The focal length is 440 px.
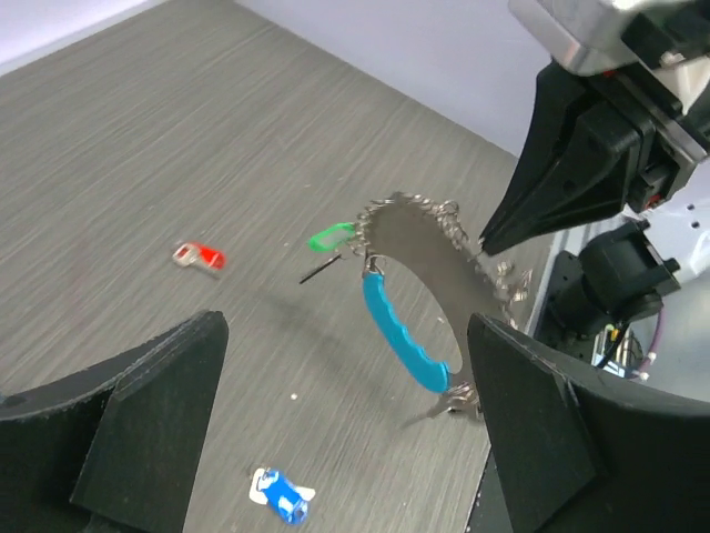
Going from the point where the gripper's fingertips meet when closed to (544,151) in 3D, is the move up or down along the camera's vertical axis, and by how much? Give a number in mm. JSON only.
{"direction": "up", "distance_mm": 74}

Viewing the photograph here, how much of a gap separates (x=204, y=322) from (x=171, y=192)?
16.11 inches

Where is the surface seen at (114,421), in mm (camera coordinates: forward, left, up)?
(79, 44, -28)

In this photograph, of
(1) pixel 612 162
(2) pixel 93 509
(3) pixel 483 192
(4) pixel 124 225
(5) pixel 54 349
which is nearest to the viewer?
(2) pixel 93 509

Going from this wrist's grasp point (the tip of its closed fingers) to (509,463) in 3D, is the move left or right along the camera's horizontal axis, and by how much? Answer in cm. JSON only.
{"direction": "right", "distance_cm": 4.3}

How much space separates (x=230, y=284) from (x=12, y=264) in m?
0.20

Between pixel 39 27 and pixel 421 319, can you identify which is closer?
pixel 421 319

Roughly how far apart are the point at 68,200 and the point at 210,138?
179 millimetres

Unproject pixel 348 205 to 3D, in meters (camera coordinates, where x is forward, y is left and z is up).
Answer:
(0.544, 0.009, 0.078)

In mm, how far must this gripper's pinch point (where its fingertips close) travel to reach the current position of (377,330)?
316

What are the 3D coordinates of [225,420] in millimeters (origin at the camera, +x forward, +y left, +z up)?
(376, 113, -131)

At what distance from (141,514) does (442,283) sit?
247 millimetres

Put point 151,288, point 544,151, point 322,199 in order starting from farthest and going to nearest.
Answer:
point 322,199, point 151,288, point 544,151

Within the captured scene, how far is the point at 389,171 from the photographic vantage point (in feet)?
1.96

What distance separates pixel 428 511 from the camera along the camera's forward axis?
377 mm

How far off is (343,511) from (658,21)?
37.5cm

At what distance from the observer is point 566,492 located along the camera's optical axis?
8.2cm

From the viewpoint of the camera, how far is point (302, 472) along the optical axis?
0.37 meters

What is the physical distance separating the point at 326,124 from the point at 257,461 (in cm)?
44.6

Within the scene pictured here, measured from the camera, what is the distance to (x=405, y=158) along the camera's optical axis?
0.62m

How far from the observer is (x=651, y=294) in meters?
0.41

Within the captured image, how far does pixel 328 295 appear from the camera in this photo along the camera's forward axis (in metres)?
0.47

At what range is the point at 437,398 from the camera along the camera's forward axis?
0.44 m

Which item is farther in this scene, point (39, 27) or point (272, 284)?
point (39, 27)

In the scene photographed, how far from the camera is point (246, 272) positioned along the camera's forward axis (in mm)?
460

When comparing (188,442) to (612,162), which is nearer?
(188,442)

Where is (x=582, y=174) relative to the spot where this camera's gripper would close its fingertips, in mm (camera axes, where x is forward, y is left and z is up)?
(41, -103, 60)
